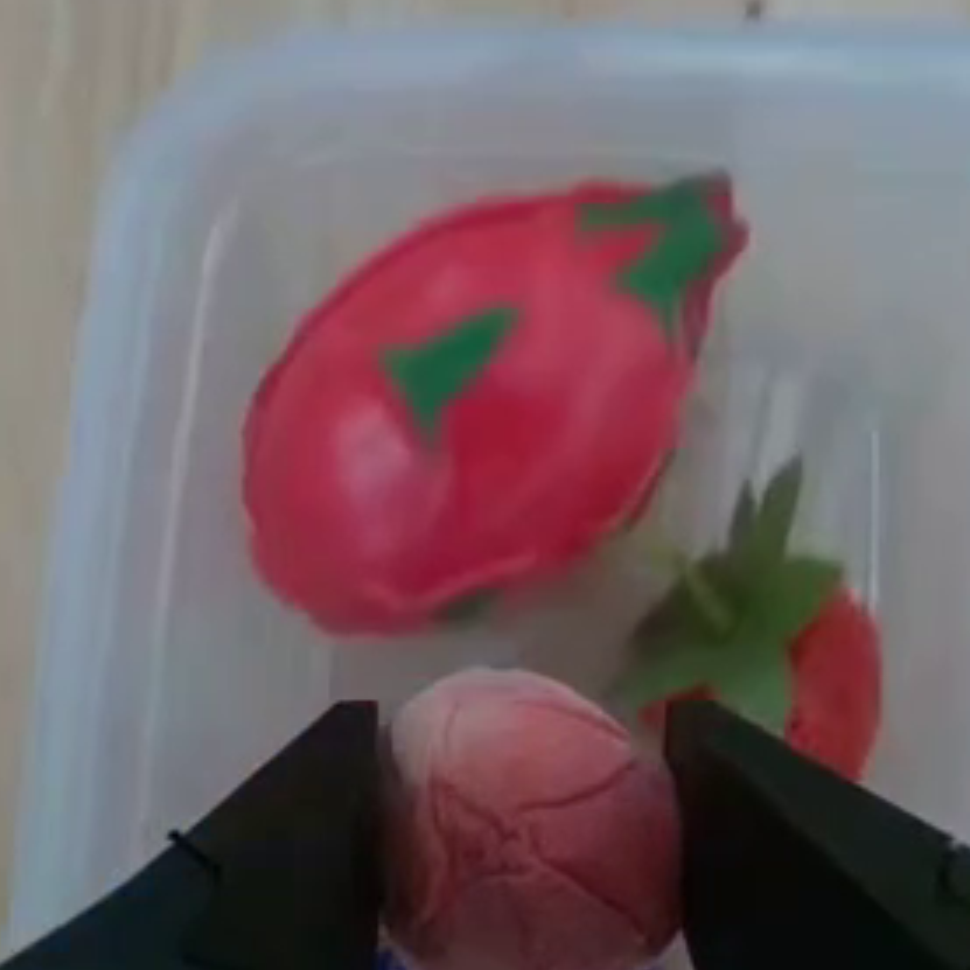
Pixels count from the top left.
If the small red strawberry at (x=796, y=653) shifted slightly left in the frame, would the horizontal distance between the small red strawberry at (x=796, y=653) and the pink dragon fruit at (x=456, y=407) shrink?
yes
Sweeping a vertical line from the image's left edge toward its right, would it reach the tupperware before the pink dragon fruit at (x=456, y=407)?
yes
Asked to hand over the right-hand one of the two as seen in the picture, which would you give, the small red strawberry at (x=796, y=653) or the tupperware?
the small red strawberry
Suppose a haze effect is added that grows stronger toward the top of the picture; which of the small red strawberry at (x=796, y=653) or the pink dragon fruit at (x=456, y=407) looks hazier?
the pink dragon fruit
